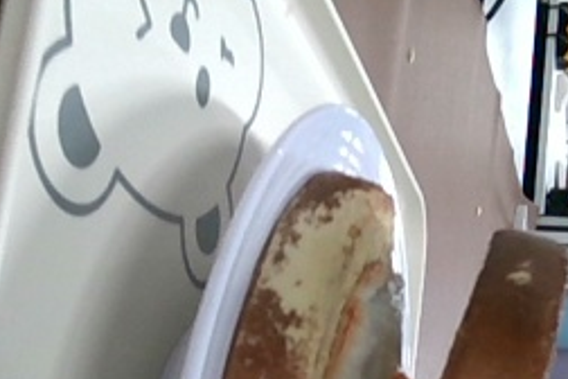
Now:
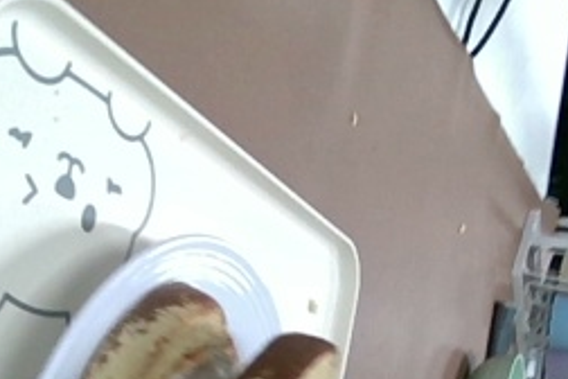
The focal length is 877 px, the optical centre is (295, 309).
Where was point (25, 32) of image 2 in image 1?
out of view
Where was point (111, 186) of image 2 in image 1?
[224, 49]
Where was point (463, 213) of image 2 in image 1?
[478, 195]
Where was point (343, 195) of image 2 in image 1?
[404, 143]
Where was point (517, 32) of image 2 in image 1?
[512, 10]
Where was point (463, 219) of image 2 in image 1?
[478, 202]
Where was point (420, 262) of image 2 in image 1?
[452, 242]
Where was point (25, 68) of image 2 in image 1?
out of view
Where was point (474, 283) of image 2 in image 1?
hidden
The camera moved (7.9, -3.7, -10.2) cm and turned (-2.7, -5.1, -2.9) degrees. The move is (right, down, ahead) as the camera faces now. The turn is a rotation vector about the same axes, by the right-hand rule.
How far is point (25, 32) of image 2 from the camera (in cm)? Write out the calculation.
Match in image 1: out of view, so can't triangulate
Estimated depth ≈ 29.2 cm
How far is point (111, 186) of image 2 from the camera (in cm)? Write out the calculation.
Match in image 1: (224, 49)
Lens distortion: small
With the camera's turn undone = (224, 49) rotated by (2.7, 5.1, 2.9) degrees = (316, 3)
Parallax in x = 316 - 111 = 205 px
Pixels from centre = 316 - 295 = 21 px
Depth = (focal length · move right - pixels from centre · move ahead) / parallax = (877 · 7.9 - 21 · (-10.2)) / 205 = (6928.3 - (-214.2)) / 205 = 7142.5 / 205 = 34.8 cm
